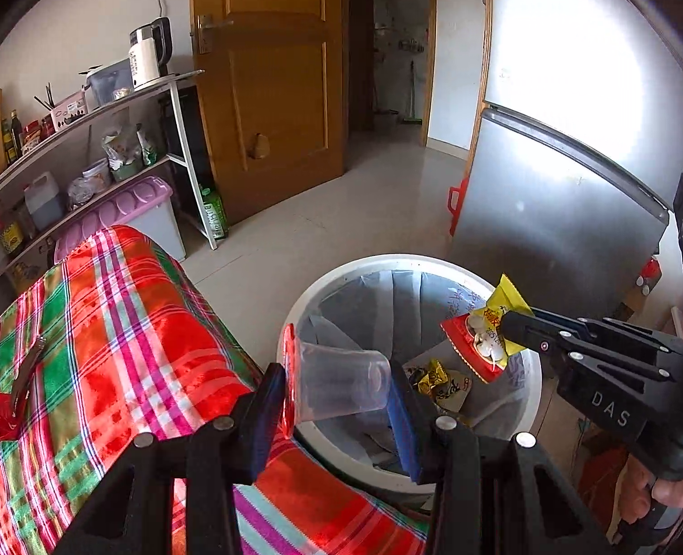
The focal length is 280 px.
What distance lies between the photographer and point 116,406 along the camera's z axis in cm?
12.4

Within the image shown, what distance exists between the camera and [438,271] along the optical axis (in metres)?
0.301

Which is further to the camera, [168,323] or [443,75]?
[443,75]

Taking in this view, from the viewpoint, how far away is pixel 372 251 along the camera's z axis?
42.48 inches

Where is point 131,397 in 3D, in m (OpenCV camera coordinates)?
(-0.137, 0.076, 0.131)

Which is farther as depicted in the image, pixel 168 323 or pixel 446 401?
pixel 446 401

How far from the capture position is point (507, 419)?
0.189 m

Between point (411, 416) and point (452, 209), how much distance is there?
1.151 meters

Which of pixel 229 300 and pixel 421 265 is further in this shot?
pixel 229 300

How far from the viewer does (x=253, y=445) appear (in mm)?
65

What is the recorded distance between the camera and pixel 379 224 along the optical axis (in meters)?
1.225

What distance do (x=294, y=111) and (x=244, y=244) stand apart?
2.161ft

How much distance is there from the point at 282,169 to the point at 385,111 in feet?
6.662

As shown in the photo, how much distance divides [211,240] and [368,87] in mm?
2344

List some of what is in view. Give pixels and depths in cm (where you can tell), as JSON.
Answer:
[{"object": "table", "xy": [111, 326], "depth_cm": 17.2}, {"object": "clear plastic cup", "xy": [342, 380]}]

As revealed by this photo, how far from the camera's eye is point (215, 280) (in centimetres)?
94.4

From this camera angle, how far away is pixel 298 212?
4.187ft

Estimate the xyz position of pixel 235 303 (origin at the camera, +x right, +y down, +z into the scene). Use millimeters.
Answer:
(-348, 83, 868)
